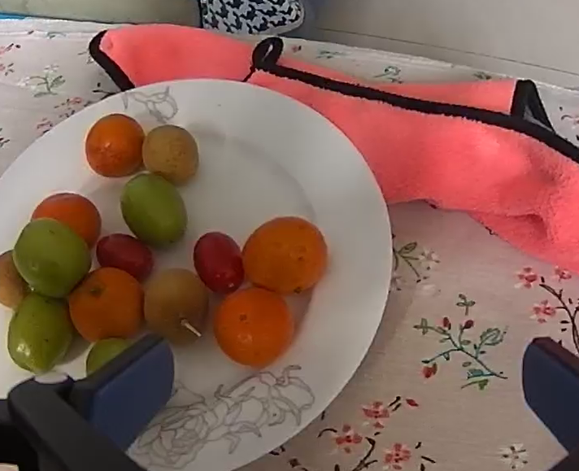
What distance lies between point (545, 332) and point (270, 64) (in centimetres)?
18.9

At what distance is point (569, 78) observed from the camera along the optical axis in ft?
2.640

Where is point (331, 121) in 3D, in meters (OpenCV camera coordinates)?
(0.020, -0.054, 0.283)

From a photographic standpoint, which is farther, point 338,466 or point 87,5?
point 87,5

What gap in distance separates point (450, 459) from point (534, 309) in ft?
0.259

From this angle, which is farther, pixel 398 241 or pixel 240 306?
pixel 398 241

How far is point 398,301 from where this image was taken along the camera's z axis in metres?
0.259

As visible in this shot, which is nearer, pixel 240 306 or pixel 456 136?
pixel 240 306

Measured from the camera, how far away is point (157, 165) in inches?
10.68

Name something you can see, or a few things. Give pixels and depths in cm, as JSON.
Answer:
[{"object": "white plate", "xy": [348, 176], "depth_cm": 26.9}, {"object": "pink towel", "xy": [462, 152], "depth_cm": 25.2}, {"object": "mixed fruits", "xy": [154, 208], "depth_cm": 25.6}]

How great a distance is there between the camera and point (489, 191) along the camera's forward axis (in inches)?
10.34

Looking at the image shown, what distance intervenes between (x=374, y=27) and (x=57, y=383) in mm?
887

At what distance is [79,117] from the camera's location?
306mm

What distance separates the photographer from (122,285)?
0.236 meters

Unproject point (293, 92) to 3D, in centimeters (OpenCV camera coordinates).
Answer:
(0.1, -7.1, 29.6)

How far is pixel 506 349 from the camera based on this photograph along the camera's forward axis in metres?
0.242

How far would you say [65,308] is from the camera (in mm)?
238

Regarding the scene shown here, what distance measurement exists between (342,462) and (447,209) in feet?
0.436
